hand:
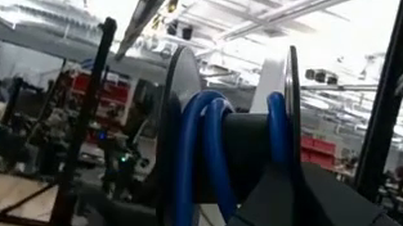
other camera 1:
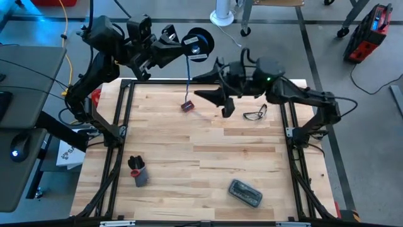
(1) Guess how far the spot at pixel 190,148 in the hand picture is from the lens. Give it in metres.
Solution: 0.11 m.
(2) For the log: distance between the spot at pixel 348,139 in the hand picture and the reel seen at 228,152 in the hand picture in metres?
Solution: 5.57 m.
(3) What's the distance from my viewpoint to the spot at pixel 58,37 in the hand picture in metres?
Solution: 5.62 m.
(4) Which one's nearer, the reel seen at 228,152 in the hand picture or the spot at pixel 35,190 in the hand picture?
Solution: The reel seen at 228,152 in the hand picture.
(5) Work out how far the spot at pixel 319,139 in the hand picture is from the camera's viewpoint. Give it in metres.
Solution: 5.37 m.
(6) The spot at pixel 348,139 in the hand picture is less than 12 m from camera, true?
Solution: Yes.
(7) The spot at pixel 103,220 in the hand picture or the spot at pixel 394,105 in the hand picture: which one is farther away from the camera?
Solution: The spot at pixel 394,105 in the hand picture.
